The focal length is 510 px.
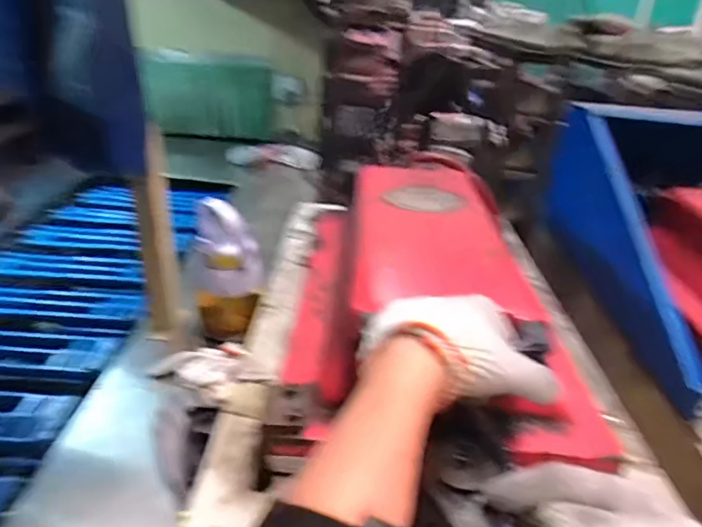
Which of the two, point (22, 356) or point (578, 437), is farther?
point (22, 356)

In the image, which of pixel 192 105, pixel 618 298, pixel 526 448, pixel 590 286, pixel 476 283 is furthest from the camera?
pixel 192 105

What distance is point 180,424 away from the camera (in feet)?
2.133

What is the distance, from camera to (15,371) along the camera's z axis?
2.649ft

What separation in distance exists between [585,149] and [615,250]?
19.0cm

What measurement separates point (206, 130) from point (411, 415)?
1988 millimetres

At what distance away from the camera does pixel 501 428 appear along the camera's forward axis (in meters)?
0.412

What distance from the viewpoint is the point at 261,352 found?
60.6 centimetres

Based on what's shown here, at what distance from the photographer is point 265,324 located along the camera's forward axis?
2.063ft

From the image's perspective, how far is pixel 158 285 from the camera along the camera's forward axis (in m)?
0.813

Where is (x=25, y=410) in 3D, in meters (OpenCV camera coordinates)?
(-0.461, 0.208, 0.720)

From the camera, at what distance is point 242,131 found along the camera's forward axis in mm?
2028

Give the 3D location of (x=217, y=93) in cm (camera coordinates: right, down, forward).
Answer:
(-51.9, -66.2, 198.0)

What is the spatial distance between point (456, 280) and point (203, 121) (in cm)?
172.3

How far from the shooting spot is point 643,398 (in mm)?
557

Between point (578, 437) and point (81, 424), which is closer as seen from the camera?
point (578, 437)

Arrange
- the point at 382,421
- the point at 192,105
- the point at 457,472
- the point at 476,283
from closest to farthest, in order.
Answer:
the point at 382,421, the point at 457,472, the point at 476,283, the point at 192,105

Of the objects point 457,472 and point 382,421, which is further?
point 457,472

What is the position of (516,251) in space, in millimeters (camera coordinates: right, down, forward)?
(281, -21, 868)

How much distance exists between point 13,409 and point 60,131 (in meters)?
0.419

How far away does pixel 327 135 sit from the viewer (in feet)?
5.961

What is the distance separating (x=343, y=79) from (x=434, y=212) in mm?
1466

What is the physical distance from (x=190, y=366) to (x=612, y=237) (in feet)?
2.010
